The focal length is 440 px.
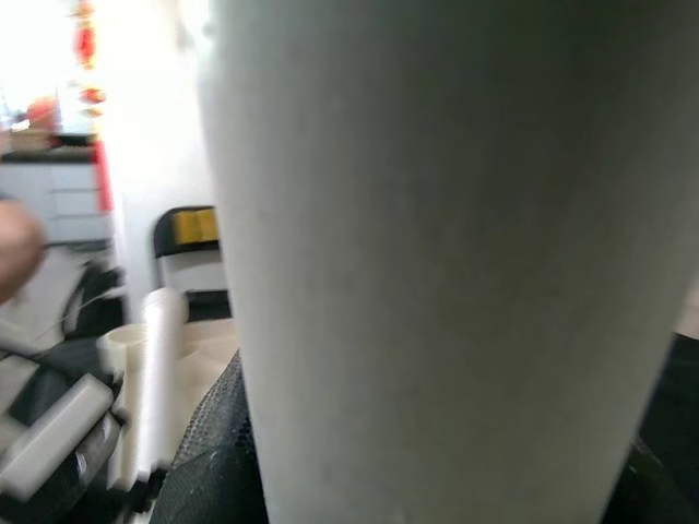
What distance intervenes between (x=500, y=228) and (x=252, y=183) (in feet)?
0.088

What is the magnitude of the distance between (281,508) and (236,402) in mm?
16

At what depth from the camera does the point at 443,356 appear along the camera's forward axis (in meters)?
0.048

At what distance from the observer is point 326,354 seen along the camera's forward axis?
5.2cm

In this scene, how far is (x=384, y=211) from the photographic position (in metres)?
0.043

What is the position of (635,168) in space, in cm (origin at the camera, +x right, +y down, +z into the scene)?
(2.6, -0.8, 4.0)

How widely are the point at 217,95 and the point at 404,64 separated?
0.070 feet

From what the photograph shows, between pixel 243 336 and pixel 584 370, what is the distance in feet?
0.140

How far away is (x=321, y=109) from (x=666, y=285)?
0.137 feet

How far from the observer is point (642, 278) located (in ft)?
0.152

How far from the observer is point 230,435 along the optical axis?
0.061 m

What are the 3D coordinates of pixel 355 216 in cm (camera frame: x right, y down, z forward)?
(0.1, -0.4, 4.5)

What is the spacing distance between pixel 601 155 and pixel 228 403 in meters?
0.057

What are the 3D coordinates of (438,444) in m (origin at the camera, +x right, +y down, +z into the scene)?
(0.011, 0.023, 0.053)

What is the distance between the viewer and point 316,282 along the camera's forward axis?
0.161ft

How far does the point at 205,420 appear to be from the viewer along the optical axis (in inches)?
2.50

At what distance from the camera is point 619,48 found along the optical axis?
3.6 cm

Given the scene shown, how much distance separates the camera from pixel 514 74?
0.121 ft
